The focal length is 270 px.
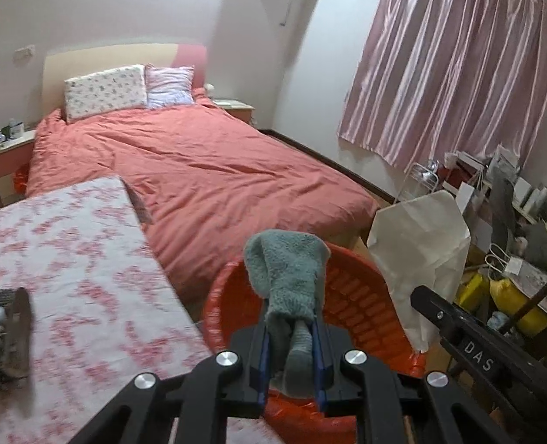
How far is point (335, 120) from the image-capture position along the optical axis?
2653mm

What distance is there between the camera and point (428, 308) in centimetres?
15.5

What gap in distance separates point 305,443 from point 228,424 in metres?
0.074

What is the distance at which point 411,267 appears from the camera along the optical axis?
18.3cm

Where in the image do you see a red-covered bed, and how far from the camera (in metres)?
(205, 169), 1.136 metres

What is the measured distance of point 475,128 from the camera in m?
1.591

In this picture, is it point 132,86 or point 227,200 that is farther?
point 132,86

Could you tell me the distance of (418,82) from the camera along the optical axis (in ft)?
6.027

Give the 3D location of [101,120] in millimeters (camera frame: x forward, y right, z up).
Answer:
(1478, -1194, 723)

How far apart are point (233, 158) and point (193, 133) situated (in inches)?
17.61

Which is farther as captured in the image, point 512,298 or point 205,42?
point 205,42

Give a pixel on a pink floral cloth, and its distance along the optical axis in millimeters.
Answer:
(75, 273), 248 millimeters

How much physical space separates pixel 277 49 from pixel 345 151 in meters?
1.454

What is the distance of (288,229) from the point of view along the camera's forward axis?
885 millimetres

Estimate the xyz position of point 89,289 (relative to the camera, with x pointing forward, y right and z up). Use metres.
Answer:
(0.238, -0.205, -0.068)

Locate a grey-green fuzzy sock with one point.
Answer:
[288,277]

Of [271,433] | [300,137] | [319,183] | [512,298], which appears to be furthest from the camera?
[300,137]

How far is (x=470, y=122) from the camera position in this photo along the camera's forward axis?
5.217ft

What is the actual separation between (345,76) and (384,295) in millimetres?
2689

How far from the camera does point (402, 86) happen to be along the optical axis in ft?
6.418
